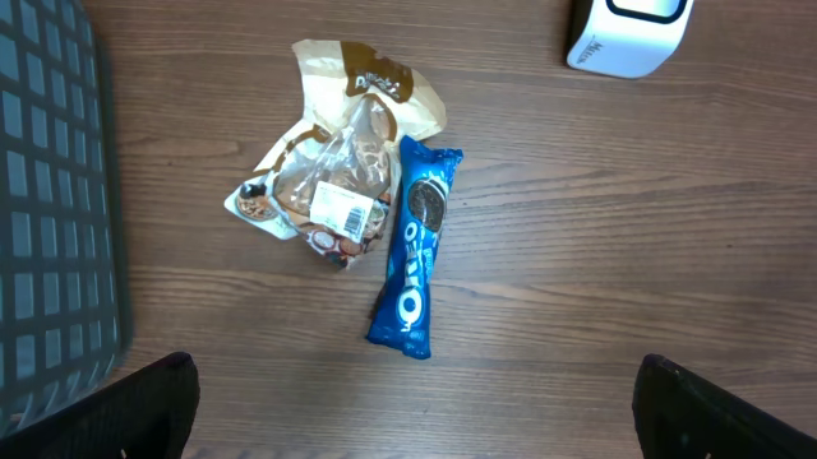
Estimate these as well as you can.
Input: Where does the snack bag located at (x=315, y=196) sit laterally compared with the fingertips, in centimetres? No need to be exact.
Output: 8 centimetres to the left
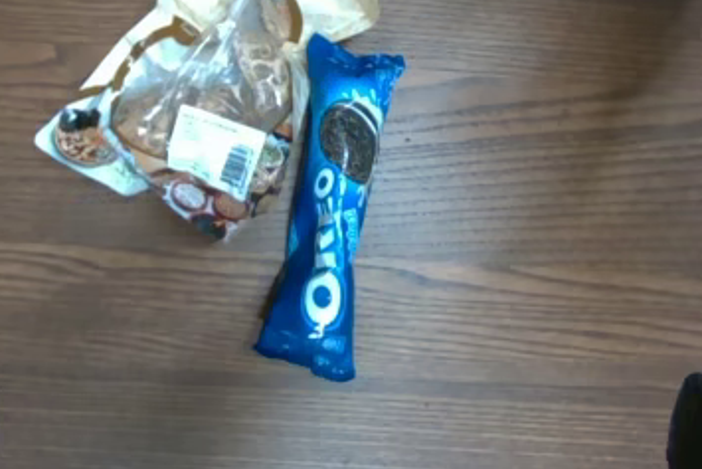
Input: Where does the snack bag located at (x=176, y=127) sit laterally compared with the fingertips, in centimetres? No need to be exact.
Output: 8 centimetres to the left
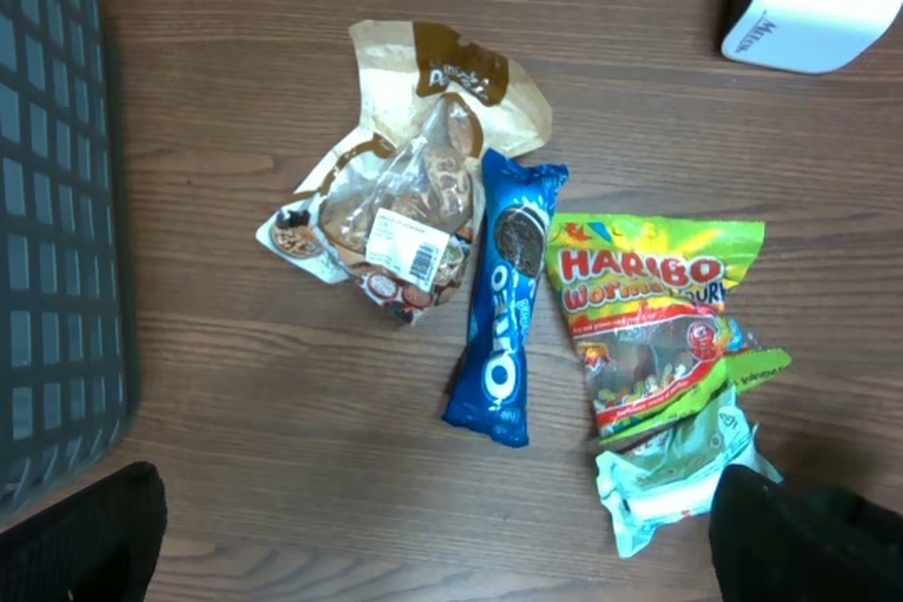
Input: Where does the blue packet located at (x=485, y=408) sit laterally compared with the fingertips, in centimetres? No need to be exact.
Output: 4 centimetres to the right
